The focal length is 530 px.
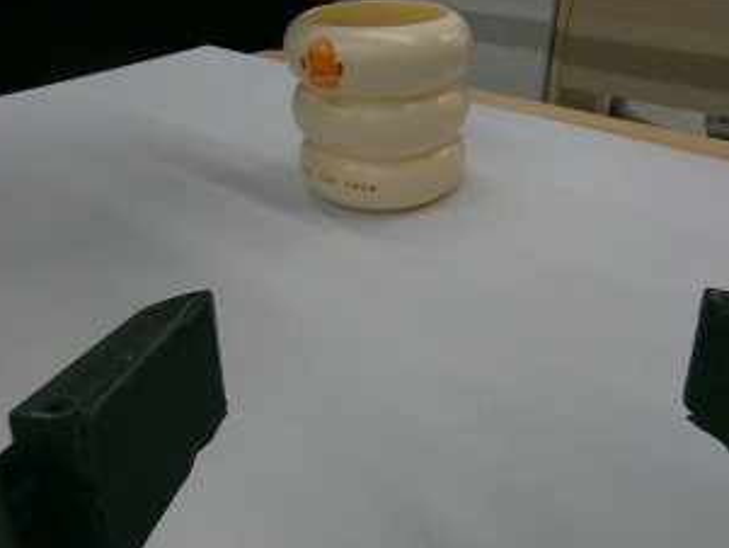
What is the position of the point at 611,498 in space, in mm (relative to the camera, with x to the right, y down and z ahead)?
(78, 71, 158)

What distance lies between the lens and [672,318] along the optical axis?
222mm

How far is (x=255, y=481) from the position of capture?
17.3 centimetres

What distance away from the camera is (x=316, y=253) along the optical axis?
0.28 metres

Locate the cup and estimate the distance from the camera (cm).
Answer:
[381, 103], 27.1 cm

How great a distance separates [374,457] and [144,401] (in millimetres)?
119

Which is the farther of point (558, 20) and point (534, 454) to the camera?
point (558, 20)

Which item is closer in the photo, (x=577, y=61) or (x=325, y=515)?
(x=325, y=515)

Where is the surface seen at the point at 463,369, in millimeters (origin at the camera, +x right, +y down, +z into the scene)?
(40, 38, 206)

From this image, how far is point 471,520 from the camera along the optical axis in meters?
0.16

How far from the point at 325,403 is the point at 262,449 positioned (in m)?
0.03

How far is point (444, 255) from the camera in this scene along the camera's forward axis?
27.1cm

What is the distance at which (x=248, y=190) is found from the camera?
13.42 inches

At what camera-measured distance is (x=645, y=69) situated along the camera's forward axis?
1271 millimetres

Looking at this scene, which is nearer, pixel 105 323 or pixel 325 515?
pixel 325 515

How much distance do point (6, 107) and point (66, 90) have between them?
0.06m

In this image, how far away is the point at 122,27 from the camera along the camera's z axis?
32.78 inches

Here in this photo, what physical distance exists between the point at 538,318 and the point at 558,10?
1383mm
